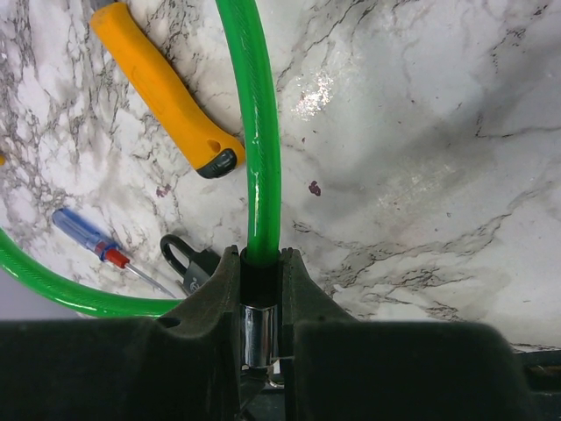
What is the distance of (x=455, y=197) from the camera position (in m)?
0.16

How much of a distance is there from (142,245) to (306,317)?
1.050 feet

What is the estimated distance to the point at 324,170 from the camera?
7.61 inches

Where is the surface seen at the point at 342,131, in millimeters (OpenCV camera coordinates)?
(30, -42, 176)

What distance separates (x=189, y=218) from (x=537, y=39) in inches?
9.72

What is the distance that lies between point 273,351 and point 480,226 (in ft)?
0.37

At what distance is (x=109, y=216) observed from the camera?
367 millimetres

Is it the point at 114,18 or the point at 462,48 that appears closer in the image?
the point at 462,48

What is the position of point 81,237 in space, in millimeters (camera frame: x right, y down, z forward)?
(-232, 28, 391)

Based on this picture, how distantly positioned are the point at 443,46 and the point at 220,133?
0.397 ft

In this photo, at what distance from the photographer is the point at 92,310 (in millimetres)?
152

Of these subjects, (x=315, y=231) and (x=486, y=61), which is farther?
(x=315, y=231)

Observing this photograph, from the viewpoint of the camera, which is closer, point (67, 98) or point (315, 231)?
point (315, 231)

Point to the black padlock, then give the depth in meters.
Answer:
(195,266), 0.280 meters

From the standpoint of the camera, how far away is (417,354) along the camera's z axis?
0.106 feet

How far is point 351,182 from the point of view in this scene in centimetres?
18.8

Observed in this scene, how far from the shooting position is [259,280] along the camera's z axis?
130mm

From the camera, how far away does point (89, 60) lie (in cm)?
25.1
